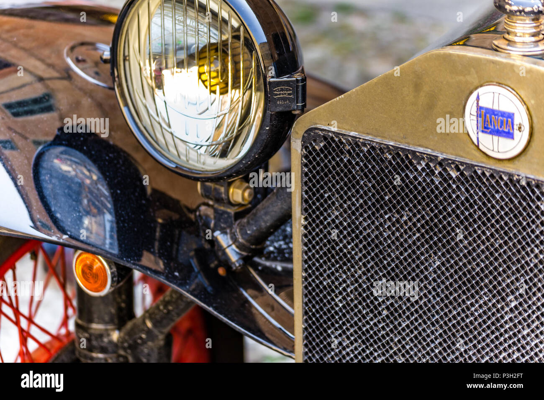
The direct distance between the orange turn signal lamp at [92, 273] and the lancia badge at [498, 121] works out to 48.7 cm.
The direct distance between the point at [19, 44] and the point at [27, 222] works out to 20.0 cm.
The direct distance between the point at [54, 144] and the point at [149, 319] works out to 22.4 cm.
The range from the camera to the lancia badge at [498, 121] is 84.5 cm.
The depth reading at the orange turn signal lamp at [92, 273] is 114.5 cm.
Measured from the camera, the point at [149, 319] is 118.8 cm away.
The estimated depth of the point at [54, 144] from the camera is 108.8 cm.
